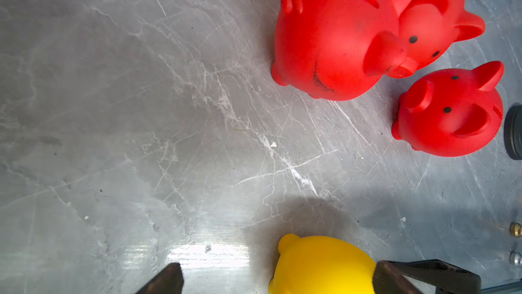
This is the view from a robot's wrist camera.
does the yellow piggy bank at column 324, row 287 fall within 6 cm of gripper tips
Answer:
no
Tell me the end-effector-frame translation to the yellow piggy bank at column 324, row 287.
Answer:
3.7 cm to the right, 7.3 cm down and 3.9 cm forward
